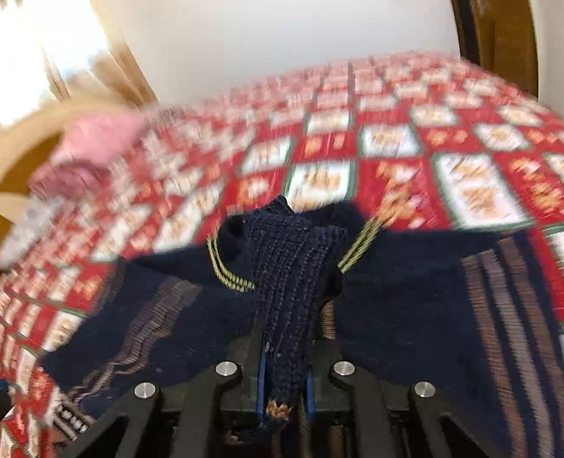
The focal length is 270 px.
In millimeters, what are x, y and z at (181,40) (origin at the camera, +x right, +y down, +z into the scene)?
(-750, -1451, 1534)

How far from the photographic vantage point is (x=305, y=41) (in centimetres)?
157.8

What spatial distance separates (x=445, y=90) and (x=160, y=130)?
3.637 ft

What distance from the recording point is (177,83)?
1750 millimetres

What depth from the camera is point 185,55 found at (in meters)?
1.619

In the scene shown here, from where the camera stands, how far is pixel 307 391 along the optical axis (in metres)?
0.068

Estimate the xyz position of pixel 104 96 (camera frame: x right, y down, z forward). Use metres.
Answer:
(-1.157, -0.899, 1.303)

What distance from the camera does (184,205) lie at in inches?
15.90

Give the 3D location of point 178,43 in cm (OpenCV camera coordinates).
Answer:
(-77.6, -143.1, 154.8)

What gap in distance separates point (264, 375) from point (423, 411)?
0.161 feet

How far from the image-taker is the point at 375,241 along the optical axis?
0.193 meters

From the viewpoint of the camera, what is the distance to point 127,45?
1.373 meters

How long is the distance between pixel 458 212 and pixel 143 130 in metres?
1.424

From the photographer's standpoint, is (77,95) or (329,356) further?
(77,95)

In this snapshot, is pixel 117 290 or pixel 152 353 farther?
pixel 117 290

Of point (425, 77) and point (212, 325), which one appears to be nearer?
point (212, 325)

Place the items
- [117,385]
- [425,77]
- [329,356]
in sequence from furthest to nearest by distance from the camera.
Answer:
1. [425,77]
2. [117,385]
3. [329,356]

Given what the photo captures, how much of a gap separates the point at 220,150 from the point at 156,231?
238 mm

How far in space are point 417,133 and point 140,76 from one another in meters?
2.001

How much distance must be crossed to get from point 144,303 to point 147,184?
39.4 cm

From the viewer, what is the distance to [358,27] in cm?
146.3

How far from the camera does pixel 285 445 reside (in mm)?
113

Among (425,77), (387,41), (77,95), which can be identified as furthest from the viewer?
(387,41)
